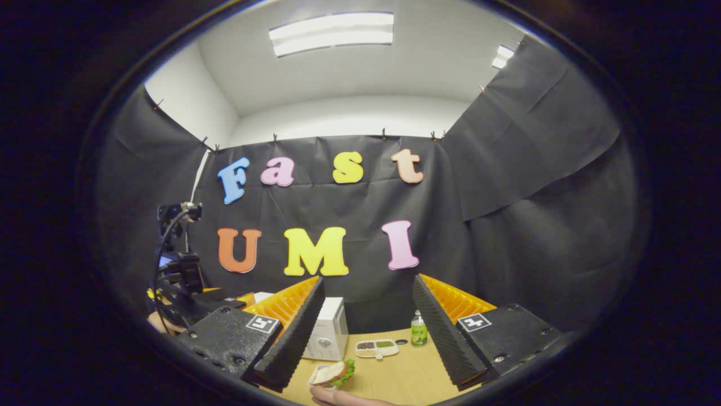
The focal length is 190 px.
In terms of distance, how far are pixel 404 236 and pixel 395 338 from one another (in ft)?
2.018

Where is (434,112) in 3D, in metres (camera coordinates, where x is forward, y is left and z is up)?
(1.911, -0.909, 1.373)

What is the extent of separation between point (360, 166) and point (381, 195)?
27.0cm

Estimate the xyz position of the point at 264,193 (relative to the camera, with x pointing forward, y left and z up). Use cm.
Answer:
(100.6, 62.2, 9.2)

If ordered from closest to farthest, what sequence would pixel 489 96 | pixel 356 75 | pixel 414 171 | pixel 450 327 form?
pixel 450 327 < pixel 489 96 < pixel 414 171 < pixel 356 75

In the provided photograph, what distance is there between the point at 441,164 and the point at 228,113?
2.484m

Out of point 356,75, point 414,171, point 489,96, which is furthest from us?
point 356,75

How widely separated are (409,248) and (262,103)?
102.53 inches

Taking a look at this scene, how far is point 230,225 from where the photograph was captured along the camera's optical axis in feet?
2.801

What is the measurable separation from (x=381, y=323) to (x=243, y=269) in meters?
0.840

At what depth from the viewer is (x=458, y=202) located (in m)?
1.010

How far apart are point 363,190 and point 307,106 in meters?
1.726

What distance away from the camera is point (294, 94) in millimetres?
1807

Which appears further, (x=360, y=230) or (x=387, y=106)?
(x=387, y=106)

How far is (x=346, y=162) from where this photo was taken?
114.0 cm

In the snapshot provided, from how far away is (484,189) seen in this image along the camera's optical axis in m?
0.798

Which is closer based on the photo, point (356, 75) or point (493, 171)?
point (493, 171)

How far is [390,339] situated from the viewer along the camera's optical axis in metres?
0.593

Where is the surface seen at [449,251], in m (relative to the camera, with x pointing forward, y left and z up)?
(0.907, -0.484, -0.288)

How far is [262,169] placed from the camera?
3.415 feet

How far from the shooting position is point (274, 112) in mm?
1847

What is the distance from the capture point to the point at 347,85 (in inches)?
71.97

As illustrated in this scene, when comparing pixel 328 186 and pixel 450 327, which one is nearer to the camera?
pixel 450 327
